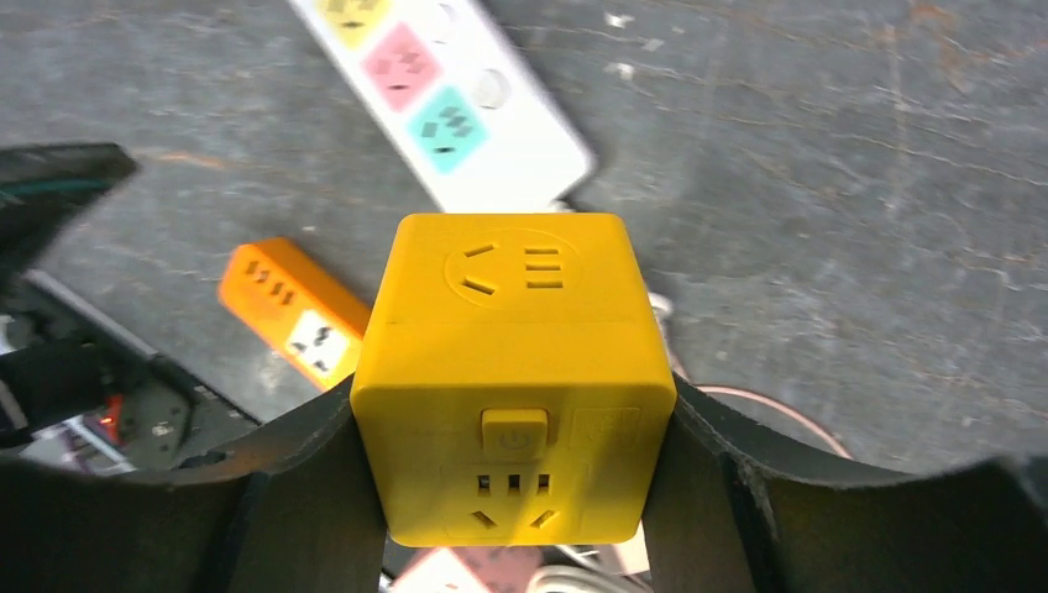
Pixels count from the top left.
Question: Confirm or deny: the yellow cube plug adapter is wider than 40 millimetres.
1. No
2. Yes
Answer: 2.

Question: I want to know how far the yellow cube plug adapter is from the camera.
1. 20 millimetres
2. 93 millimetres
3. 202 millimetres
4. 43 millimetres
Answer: 2.

